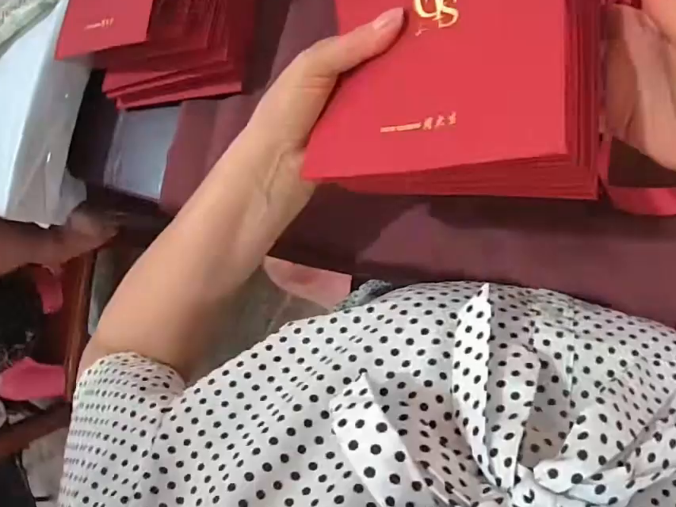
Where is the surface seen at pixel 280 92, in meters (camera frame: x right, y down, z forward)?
(-0.033, -0.083, 0.248)

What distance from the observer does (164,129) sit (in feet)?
1.285

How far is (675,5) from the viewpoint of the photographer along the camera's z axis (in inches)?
5.88

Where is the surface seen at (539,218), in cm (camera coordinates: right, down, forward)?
(13.7, -2.3, 31.0)

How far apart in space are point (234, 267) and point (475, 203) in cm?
16.8

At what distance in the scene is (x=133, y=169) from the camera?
0.399m

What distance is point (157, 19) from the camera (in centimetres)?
31.7

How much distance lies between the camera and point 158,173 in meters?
0.393

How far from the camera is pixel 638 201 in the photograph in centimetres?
30.2

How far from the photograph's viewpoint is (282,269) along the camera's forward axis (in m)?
1.039

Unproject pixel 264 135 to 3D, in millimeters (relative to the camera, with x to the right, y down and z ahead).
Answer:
(-42, -63, 261)

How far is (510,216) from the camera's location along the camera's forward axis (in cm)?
31.6

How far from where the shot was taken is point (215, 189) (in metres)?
0.280
